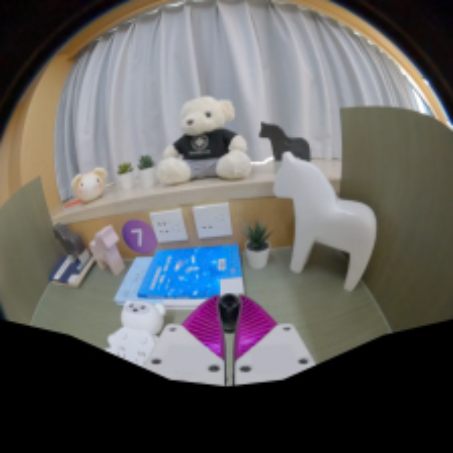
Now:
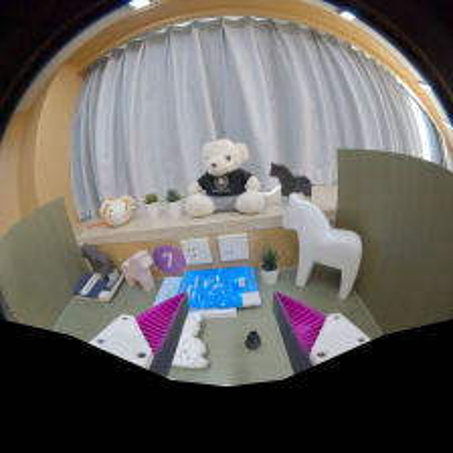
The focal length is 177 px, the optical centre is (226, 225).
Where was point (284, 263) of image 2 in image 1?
[275, 243]
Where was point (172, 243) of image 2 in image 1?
[142, 217]
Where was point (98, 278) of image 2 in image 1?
[71, 260]
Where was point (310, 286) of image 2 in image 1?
[308, 272]
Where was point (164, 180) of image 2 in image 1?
[146, 152]
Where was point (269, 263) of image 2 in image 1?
[257, 242]
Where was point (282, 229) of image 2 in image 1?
[273, 199]
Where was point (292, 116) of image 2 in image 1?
[287, 84]
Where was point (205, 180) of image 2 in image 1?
[182, 143]
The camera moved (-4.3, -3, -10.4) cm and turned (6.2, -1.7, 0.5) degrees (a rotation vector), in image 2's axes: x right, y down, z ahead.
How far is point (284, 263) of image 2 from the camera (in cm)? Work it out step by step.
In image 1: (275, 243)
Lens distortion: small
Without the rotation = (275, 243) rotated by (-6.2, 1.7, -0.5) degrees = (282, 262)
Shift in x = 282 - 284 = -2 px, too small to triangulate
Depth: about 56.8 cm
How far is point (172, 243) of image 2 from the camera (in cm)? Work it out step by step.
In image 1: (142, 217)
Lens distortion: too large to triangulate
Depth: about 54.6 cm
